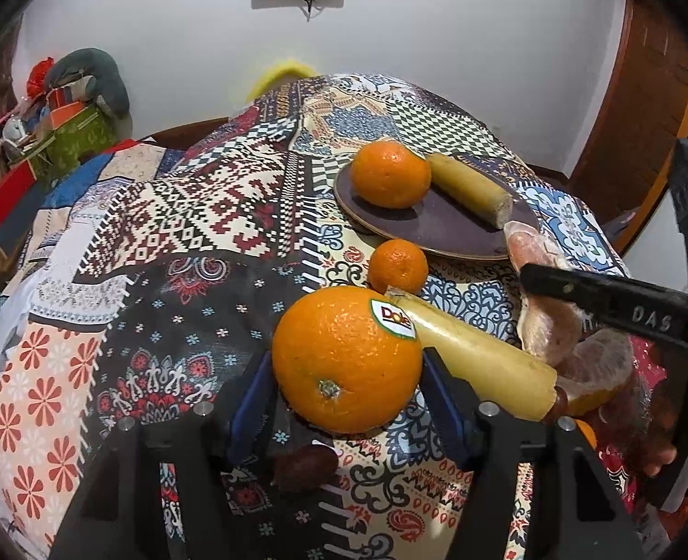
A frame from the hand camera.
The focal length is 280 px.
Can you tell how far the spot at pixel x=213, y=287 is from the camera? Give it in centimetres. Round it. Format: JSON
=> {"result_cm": 16}
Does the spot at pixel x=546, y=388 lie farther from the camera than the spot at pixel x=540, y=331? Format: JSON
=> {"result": false}
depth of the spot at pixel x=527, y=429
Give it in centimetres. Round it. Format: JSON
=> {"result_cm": 6}
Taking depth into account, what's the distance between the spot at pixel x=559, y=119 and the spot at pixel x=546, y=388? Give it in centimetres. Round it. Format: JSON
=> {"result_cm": 222}
